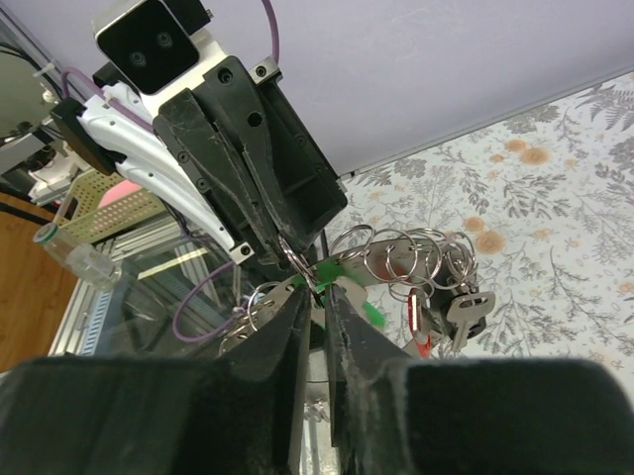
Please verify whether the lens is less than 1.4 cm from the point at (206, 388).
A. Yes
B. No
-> B
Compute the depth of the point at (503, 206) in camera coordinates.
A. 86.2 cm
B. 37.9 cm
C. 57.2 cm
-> C
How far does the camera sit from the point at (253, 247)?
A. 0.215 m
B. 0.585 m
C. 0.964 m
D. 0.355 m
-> A
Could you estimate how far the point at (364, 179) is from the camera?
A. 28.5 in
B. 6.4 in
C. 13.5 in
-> A
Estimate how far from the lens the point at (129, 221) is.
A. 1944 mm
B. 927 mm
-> B
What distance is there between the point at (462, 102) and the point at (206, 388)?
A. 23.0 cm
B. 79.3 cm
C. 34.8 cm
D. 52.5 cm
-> B
